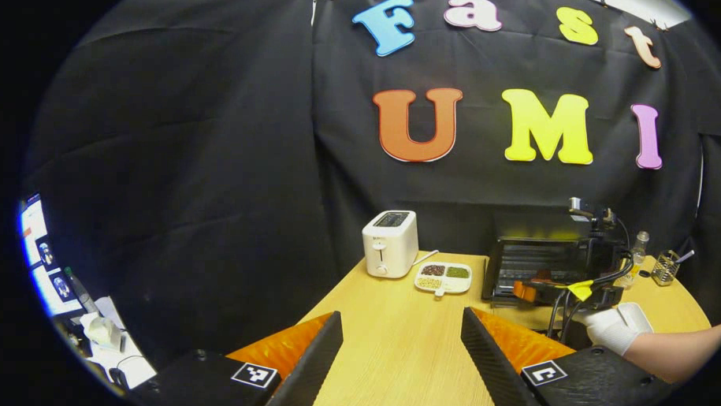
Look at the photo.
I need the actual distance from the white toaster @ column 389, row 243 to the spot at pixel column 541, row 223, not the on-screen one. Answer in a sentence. My estimate is 39.5 cm.
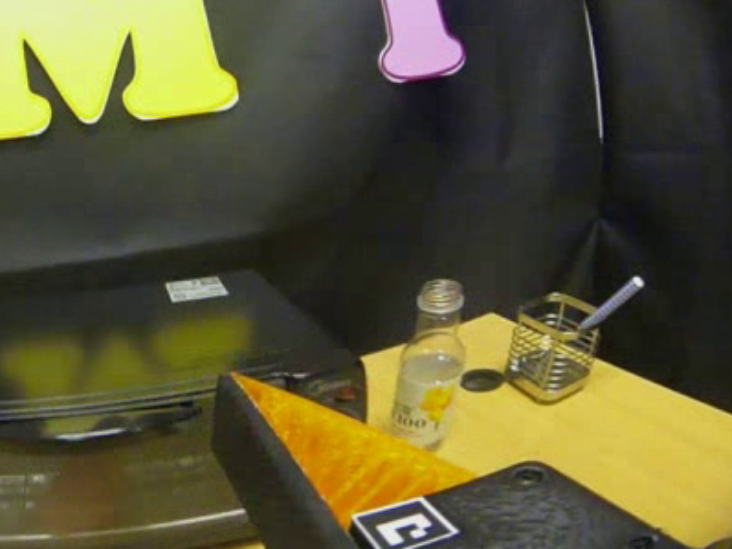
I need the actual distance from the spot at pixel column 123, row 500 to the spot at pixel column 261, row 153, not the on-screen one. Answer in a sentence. My estimate is 47.9 cm.
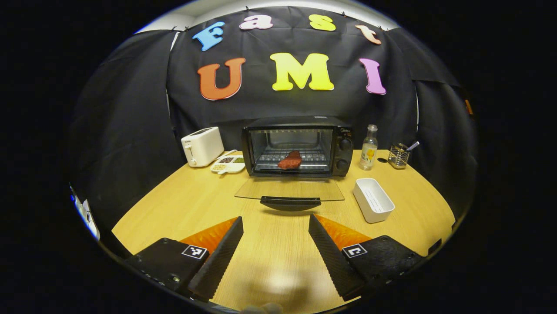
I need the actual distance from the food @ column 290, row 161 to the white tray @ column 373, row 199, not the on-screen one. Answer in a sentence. My estimate is 27.7 cm.
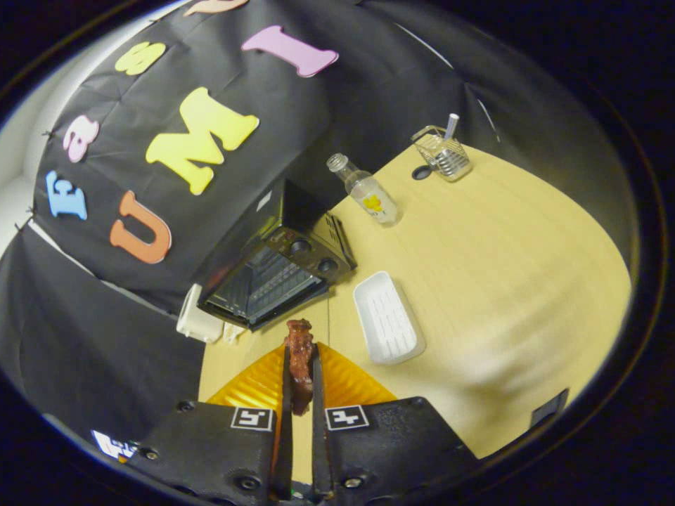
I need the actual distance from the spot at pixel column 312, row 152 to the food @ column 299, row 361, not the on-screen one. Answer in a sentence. My estimate is 66.3 cm.
